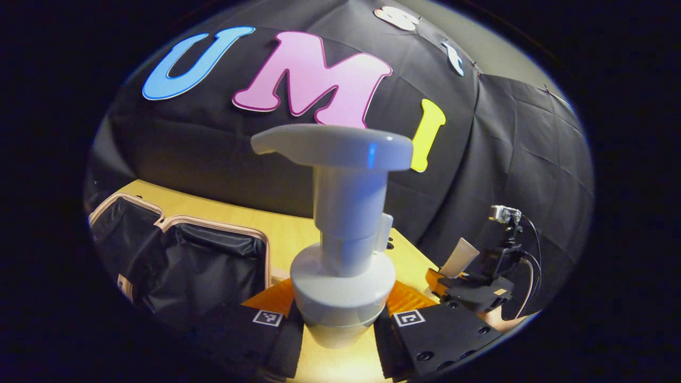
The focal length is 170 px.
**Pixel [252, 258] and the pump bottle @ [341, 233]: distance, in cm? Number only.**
32.5

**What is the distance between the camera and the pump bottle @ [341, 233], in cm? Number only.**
5.7

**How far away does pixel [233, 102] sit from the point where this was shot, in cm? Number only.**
28.2

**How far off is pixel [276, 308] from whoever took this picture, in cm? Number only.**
7.2

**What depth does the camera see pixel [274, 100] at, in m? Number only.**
0.320

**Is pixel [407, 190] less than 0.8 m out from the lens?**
yes

